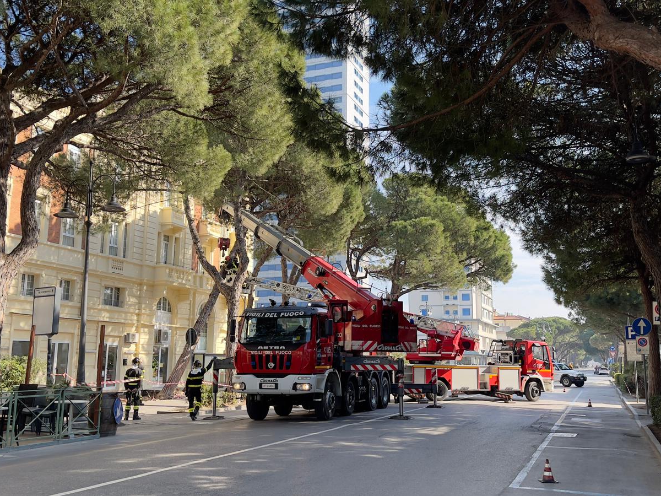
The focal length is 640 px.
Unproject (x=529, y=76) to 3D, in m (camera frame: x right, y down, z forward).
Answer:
(3.85, -3.32, 12.27)

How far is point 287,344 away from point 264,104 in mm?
6139

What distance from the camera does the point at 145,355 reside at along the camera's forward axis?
31.3 metres

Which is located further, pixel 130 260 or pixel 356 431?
pixel 130 260

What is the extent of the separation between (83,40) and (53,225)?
1523 cm

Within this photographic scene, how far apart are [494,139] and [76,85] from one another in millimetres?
9685

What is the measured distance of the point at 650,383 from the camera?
68.5 feet

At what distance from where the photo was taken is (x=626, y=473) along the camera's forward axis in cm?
934

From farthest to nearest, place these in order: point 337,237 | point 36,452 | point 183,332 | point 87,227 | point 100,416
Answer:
1. point 183,332
2. point 337,237
3. point 87,227
4. point 100,416
5. point 36,452

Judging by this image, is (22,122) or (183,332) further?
(183,332)

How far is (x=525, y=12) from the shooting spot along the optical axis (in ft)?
32.6

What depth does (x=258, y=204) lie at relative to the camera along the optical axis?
25.3m

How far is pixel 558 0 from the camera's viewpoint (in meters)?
9.17

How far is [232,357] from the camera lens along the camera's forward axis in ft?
57.0

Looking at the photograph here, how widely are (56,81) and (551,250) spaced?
1556cm

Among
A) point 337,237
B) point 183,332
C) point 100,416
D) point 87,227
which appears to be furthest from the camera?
point 183,332

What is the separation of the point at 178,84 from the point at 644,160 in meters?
8.97

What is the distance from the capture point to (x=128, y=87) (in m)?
14.3

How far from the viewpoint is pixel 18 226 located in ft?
83.9

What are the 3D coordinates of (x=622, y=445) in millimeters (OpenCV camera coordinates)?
(5829, 3946, 12601)

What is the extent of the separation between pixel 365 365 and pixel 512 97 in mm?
9506

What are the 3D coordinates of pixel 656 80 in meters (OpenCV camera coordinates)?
(6.04, -3.11, 11.68)

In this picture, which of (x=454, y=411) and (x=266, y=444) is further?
(x=454, y=411)
